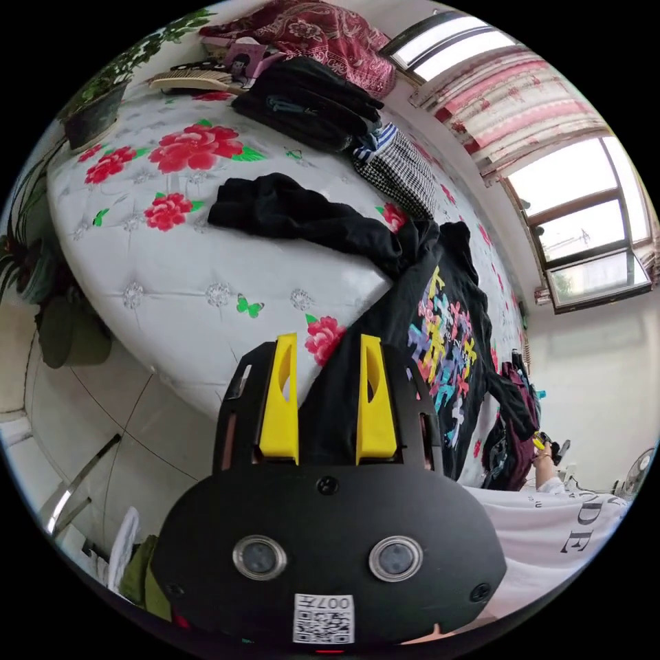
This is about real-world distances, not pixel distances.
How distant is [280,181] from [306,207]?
0.064m

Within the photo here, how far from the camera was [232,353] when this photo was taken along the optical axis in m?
0.214

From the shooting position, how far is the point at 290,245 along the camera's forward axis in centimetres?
28.2

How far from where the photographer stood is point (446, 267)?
50.8cm

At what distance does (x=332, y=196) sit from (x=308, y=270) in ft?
0.653

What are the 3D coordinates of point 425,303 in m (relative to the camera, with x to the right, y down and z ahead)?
(0.216, -0.074, 0.418)

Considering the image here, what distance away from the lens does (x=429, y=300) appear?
1.412 ft

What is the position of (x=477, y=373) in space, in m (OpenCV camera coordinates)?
(0.459, 0.122, 0.502)

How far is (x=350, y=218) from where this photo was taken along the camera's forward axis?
0.285 metres

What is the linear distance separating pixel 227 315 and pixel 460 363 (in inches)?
21.13

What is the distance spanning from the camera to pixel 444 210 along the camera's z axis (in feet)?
2.267

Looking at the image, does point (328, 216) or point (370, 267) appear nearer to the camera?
point (328, 216)

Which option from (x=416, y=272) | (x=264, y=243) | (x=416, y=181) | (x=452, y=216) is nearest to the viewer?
(x=264, y=243)

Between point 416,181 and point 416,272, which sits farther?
point 416,181

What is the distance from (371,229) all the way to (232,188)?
0.246 metres

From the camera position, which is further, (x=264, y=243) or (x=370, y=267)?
(x=370, y=267)

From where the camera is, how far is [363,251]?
0.328 m

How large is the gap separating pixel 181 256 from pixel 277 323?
0.532 ft

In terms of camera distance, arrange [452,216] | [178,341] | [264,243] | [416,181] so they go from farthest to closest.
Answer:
[452,216]
[416,181]
[264,243]
[178,341]

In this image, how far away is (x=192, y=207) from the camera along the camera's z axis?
0.206m

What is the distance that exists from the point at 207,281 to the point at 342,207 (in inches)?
9.28

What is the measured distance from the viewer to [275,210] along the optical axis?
25.1cm

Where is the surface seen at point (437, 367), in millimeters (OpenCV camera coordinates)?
(238, 73, 397)
